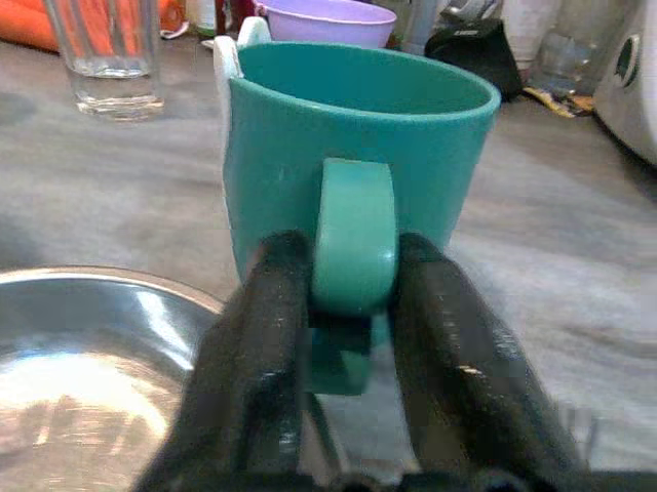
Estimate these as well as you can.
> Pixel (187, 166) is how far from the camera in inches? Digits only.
10.2
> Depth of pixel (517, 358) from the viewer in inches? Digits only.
2.4
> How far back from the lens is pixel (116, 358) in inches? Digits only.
5.3
